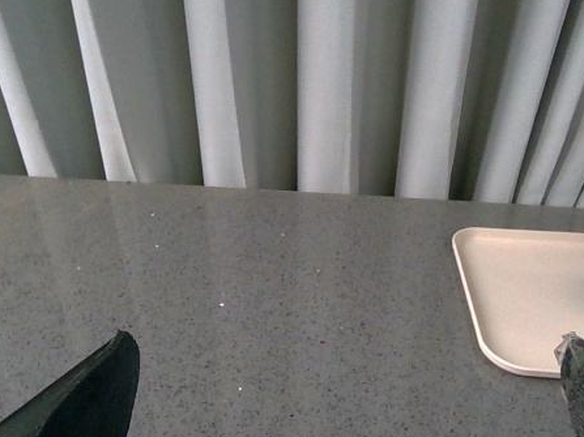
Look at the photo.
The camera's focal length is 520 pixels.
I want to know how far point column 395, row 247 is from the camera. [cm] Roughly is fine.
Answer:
58
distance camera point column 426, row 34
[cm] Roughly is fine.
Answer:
59
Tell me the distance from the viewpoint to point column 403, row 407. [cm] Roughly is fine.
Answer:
38
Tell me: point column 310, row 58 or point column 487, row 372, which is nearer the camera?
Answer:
point column 487, row 372
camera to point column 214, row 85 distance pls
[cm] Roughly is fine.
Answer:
63
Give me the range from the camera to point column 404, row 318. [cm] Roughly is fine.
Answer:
47
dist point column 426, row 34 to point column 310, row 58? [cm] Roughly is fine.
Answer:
13
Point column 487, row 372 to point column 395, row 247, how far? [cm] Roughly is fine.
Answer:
20
